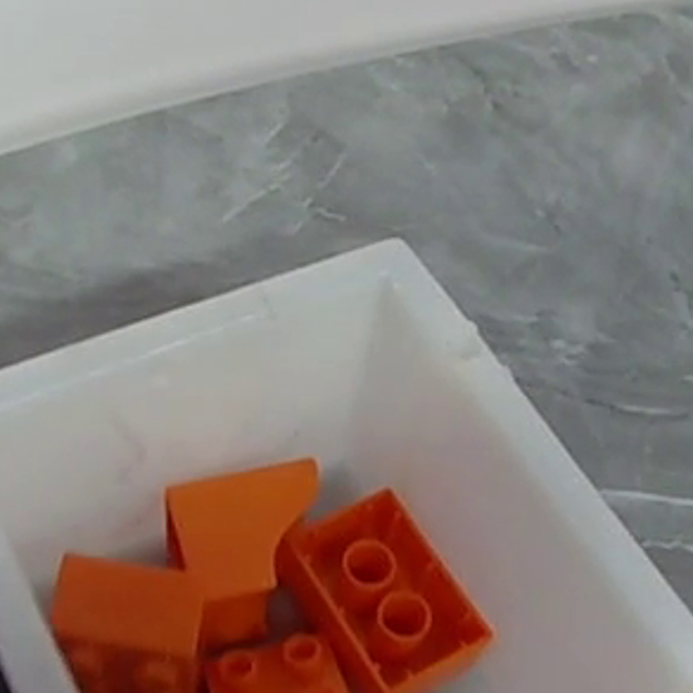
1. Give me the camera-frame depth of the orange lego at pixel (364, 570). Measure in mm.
248 millimeters.
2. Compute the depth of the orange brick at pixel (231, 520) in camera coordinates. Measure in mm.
233 millimeters.
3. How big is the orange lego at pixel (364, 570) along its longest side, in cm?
5.0 centimeters.
